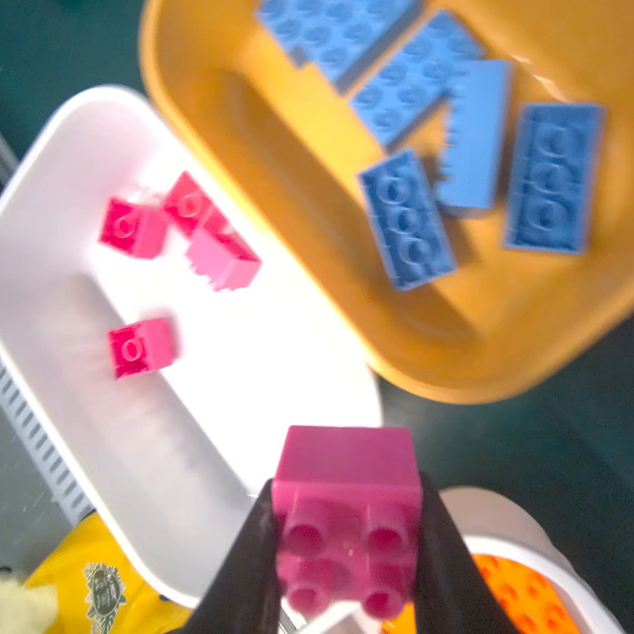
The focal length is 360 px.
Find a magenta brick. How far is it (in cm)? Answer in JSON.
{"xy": [346, 490], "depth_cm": 7.0}
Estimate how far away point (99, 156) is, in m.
0.220
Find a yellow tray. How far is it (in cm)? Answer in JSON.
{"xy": [469, 337], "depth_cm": 19.2}
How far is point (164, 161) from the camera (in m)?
0.237
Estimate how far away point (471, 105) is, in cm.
17.1
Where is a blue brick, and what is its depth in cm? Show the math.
Location: (417, 254)
Edge pixels: (384, 161), (426, 282)
Span in pixels = sqrt((426 - 384)^2 + (282 - 161)^2) = 128 px
True span: about 6.5 cm
Distance from the camera = focal length * true span / span in pixels = 360 * 6.5 / 128 = 18.3 cm
